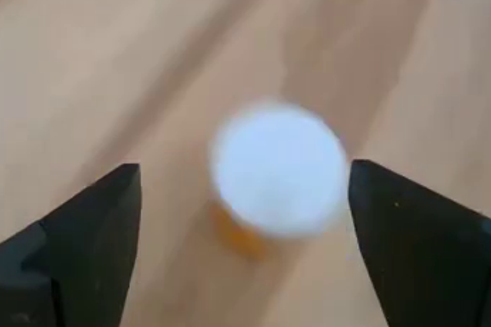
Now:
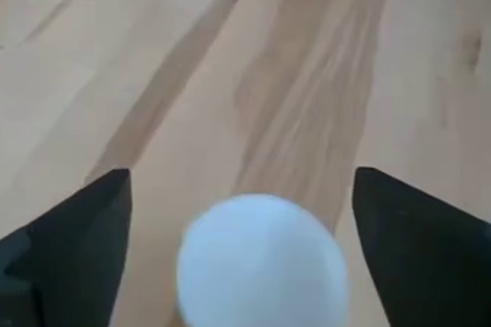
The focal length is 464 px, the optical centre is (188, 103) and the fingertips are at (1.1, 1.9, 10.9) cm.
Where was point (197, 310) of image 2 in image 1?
[225, 189]
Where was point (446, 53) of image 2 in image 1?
out of view
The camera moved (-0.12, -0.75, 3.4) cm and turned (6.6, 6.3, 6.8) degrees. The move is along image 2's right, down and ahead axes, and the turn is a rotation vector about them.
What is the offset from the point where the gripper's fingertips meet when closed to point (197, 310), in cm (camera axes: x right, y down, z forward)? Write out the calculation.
In image 1: (225, 189)
Lens distortion: small
With the camera's turn undone = (225, 189) rotated by (-6.6, -6.3, -6.8) degrees = (188, 243)
Disparity in y = 243 - 310 = -67 px
Pixels from centre = 243 - 103 = 140 px
Depth = (focal length · move down - pixels from centre · move ahead) / disparity = (464 · (-0.75) - 140 · 3.4) / (-67) = (-348 - 476) / (-67) = -824 / (-67) = 12.3 cm
Right of the camera = (x - centre x) · depth / focal length = (197 - 188) · 12.3 / 464 = 0.2 cm
Down from the camera = (y - centre y) · depth / focal length = (310 - 103) · 12.3 / 464 = 5.5 cm
Offset = (right, down, depth) - fingertips = (0.2, 5.5, 12.3) - (1.1, 1.9, 10.9) = (-0.9, 3.6, 1.4) cm
Between the fingers? no
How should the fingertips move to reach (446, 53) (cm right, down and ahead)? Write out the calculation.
In image 1: out of view, so can't triangulate
Depth by eye ≈ 25.3 cm
Right of the camera = (x - centre x) · depth / focal length = (446 - 188) · 25.3 / 464 = 14.1 cm
Down from the camera = (y - centre y) · depth / focal length = (53 - 103) · 25.3 / 464 = -2.7 cm
Offset = (right, down, depth) - fingertips = (14.1, -2.7, 25.3) - (1.1, 1.9, 10.9) = (13.0, -4.6, 14.4) cm
Between the fingers? no
